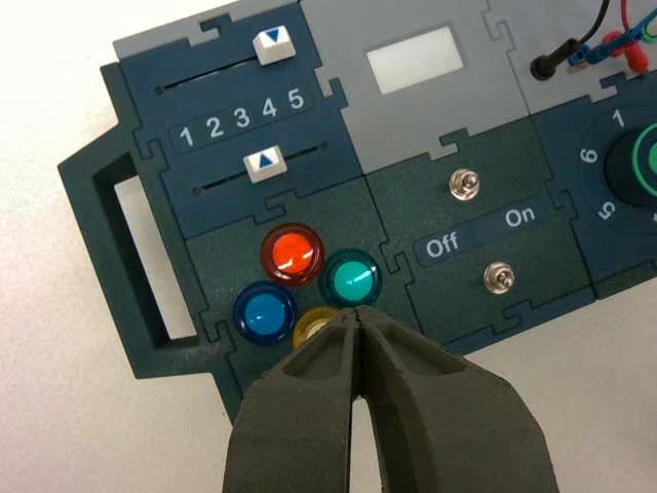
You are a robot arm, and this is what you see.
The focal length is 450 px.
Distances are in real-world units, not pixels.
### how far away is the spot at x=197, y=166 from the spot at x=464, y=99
0.145 metres or so.

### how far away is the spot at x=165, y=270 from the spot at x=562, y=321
0.297 metres or so.

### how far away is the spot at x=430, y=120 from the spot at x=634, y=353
0.258 metres or so.

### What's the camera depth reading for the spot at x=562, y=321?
About 0.337 metres.

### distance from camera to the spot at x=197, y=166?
Around 0.224 metres.

